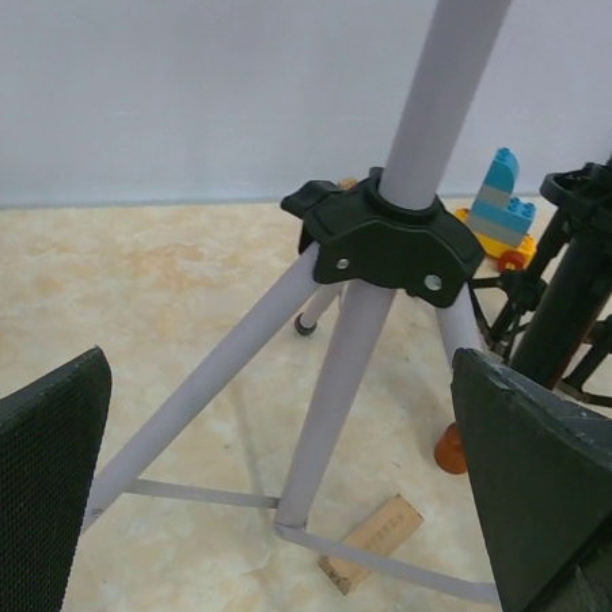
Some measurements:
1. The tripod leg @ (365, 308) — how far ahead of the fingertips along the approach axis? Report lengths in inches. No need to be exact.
2 in forward.
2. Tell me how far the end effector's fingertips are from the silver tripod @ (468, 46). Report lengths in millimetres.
Roughly 101 mm.
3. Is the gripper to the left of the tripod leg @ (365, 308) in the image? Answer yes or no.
Yes
